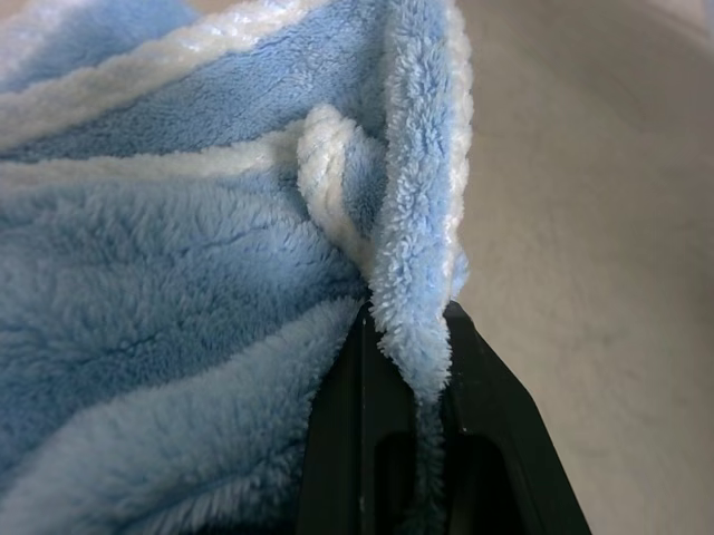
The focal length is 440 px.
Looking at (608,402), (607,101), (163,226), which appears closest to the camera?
(163,226)

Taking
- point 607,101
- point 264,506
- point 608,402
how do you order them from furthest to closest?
point 607,101
point 608,402
point 264,506

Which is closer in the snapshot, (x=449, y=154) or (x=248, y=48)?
(x=449, y=154)

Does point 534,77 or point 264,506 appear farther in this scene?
point 534,77

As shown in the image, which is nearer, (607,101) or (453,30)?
(453,30)

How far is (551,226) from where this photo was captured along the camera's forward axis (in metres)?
0.19

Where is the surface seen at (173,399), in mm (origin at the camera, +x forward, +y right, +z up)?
(67, -28, -20)

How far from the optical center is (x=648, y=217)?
21.2 centimetres

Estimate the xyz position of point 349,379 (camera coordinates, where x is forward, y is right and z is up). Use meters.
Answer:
(0.066, -0.001, -0.016)

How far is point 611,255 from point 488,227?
64 millimetres

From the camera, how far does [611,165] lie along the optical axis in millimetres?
219

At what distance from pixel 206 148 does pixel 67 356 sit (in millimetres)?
53

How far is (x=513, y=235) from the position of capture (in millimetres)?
182

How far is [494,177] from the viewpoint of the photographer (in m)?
0.19

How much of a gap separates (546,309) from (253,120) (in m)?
0.13

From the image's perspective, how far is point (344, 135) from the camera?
9.9 centimetres

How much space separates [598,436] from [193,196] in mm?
160

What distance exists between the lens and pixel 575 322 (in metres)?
0.18

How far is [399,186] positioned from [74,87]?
8.8 centimetres

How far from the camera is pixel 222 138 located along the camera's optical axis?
104 mm

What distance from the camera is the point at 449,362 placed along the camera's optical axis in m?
0.07

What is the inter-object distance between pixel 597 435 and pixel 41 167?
7.39 inches

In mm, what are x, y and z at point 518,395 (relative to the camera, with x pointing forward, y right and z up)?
(65, 24, -19)
